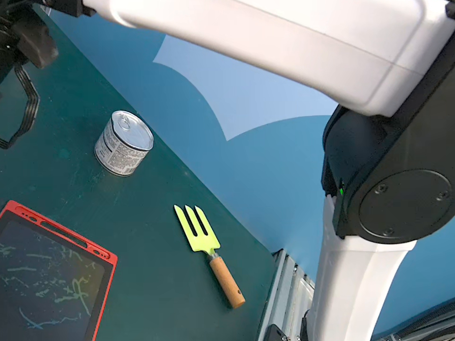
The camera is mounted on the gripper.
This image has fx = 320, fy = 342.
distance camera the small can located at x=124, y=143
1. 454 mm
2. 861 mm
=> 1
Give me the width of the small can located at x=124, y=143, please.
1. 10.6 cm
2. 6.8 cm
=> 2
